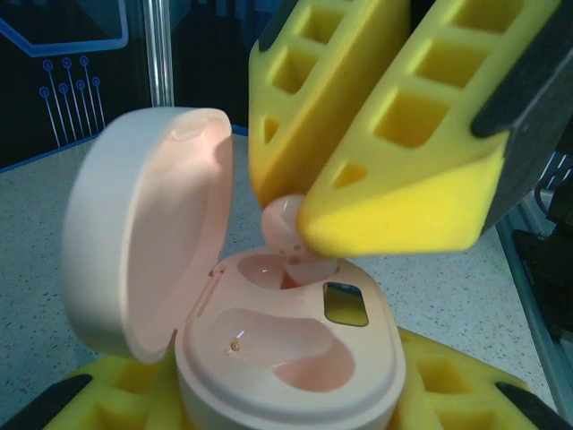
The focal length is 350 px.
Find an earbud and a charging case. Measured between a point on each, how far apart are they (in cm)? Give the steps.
Earbud: at (305, 268), depth ≈ 7.9 cm
Charging case: at (273, 356), depth ≈ 6.2 cm
Difference across the image ≈ 1.5 cm
Depth difference = 7.9 - 6.2 = 1.7 cm
Total distance = √(difference across the image² + depth difference²) = √(1.5² + 1.7²) = 2.3 cm
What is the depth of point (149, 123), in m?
0.053
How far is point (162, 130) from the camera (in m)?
0.052
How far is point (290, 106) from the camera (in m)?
0.075
